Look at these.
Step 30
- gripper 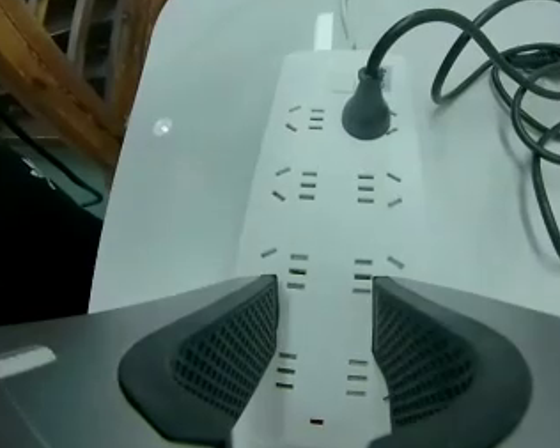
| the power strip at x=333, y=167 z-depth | 5.2 inches |
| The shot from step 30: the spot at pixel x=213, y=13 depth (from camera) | 9.3 inches |
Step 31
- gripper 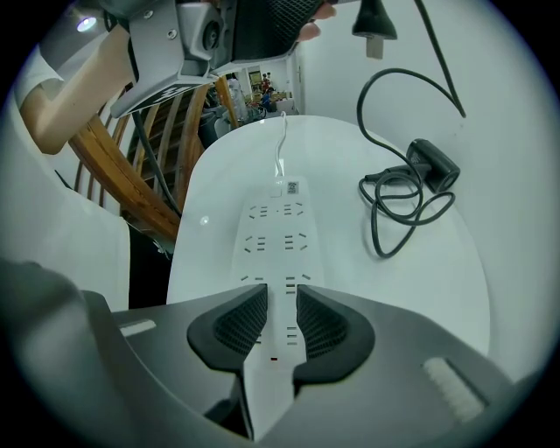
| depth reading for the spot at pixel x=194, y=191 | 9.3 inches |
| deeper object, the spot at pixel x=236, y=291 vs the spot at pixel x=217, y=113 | the spot at pixel x=217, y=113 |
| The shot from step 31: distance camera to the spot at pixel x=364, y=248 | 5.8 inches |
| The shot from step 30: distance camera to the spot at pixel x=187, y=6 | 10.0 inches |
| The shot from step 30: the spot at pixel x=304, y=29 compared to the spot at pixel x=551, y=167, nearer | the spot at pixel x=551, y=167 |
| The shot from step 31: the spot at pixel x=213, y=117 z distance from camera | 48.7 inches |
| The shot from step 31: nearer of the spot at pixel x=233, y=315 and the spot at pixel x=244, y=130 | the spot at pixel x=233, y=315 |
